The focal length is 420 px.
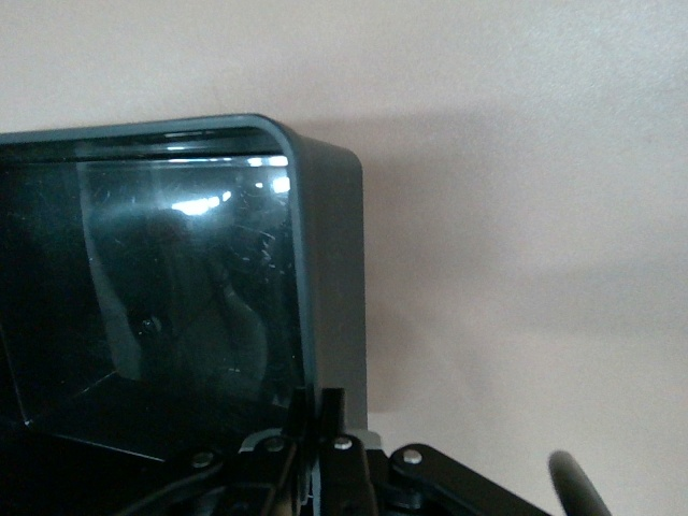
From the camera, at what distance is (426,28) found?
0.676 ft

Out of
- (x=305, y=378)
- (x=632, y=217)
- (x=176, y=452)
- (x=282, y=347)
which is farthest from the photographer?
(x=176, y=452)

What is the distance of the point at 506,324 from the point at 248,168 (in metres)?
0.17

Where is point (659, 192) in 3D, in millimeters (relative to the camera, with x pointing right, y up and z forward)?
(154, 33, 203)

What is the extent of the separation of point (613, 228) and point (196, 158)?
22.6cm

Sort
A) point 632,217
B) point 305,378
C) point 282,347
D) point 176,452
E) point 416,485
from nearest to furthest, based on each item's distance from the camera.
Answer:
point 416,485 < point 305,378 < point 632,217 < point 282,347 < point 176,452

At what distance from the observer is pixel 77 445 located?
0.926 ft

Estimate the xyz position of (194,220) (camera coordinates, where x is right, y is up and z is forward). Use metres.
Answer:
(-0.091, 0.023, 0.248)

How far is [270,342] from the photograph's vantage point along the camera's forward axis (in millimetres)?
257

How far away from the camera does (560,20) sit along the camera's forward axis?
192 mm

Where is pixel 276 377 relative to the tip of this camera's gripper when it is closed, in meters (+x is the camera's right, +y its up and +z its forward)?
(-0.033, -0.014, 0.097)

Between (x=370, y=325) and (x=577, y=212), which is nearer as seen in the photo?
(x=577, y=212)

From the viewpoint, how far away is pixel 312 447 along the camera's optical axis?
5.40 inches

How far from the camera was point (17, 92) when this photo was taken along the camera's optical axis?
0.907 ft

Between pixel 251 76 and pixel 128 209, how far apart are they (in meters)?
0.11

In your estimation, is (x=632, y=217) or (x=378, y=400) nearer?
(x=632, y=217)

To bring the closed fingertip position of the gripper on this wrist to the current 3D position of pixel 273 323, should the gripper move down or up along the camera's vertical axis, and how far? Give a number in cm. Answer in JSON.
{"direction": "up", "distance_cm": 2.1}

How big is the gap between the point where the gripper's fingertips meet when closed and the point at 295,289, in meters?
0.09

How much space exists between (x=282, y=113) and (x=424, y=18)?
89 millimetres

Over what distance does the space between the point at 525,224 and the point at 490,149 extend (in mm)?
44

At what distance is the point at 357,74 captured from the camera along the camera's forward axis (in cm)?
22.1

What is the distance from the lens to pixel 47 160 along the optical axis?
25.2 cm

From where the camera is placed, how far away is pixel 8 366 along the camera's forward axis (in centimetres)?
28.8

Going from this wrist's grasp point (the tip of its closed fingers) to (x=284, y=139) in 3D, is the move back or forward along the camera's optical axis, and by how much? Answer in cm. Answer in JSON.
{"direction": "back", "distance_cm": 4.3}

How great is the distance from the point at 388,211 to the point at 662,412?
19.4 centimetres

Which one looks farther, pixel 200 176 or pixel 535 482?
pixel 535 482

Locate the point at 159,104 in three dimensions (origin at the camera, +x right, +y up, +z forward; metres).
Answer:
(-0.115, 0.095, 0.253)
